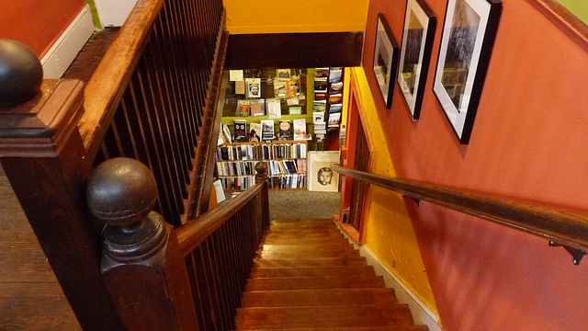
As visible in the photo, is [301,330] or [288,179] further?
[288,179]

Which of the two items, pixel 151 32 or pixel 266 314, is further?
pixel 266 314

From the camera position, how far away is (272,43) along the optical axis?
370 centimetres

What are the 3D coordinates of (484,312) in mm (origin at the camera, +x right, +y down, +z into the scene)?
(706, 543, 1428)

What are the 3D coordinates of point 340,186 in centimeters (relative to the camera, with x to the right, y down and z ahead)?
(82, 36, 679)

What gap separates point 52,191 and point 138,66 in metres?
0.74

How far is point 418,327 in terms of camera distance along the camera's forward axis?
206cm

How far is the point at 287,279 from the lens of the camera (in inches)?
109

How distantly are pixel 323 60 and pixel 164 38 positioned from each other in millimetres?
2346

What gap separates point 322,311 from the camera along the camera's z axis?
7.20ft

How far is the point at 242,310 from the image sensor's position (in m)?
2.20

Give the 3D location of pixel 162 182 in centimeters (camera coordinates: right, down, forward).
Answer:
(-52, 7, 152)

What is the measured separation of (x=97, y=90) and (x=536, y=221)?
114cm

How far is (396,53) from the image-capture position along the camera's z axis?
248 cm

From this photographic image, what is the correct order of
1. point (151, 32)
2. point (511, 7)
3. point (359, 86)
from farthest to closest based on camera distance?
point (359, 86) → point (151, 32) → point (511, 7)

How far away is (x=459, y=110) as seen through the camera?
60.7 inches

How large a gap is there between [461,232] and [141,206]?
4.37ft

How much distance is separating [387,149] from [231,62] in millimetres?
1747

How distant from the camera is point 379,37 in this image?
9.71 feet

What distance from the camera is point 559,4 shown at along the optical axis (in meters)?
0.98

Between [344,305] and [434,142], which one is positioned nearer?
[434,142]

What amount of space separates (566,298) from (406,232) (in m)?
1.68

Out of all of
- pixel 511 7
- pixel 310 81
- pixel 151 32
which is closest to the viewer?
pixel 511 7
